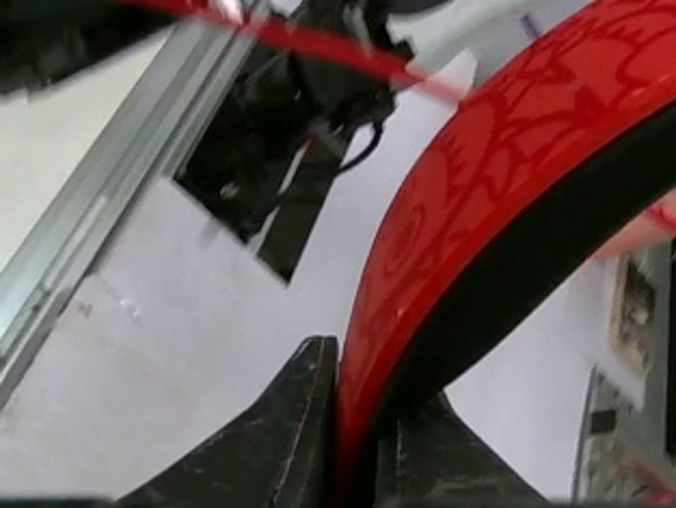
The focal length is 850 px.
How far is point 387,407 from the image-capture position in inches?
3.92

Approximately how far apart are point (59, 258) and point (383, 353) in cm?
42.7

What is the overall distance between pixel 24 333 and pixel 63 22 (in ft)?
0.894

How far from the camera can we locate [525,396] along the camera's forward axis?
0.779m

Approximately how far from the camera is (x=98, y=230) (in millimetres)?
515

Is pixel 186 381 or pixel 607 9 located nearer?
pixel 607 9

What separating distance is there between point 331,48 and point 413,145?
0.828 feet

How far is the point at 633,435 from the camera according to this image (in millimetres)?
870

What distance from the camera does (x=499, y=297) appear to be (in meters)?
0.093

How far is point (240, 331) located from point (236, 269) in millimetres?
43

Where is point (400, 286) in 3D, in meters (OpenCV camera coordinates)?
(0.007, 0.004, 0.096)

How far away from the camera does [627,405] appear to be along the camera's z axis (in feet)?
2.925

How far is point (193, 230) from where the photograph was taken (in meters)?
0.563

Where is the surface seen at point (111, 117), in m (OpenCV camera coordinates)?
(-0.142, -0.086, 0.547)

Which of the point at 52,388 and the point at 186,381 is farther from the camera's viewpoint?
the point at 186,381

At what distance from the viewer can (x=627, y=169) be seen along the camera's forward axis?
85 millimetres

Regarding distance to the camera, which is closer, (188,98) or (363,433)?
(363,433)

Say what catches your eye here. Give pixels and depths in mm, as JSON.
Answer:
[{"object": "patterned red headband", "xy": [629, 85], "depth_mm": 83}]
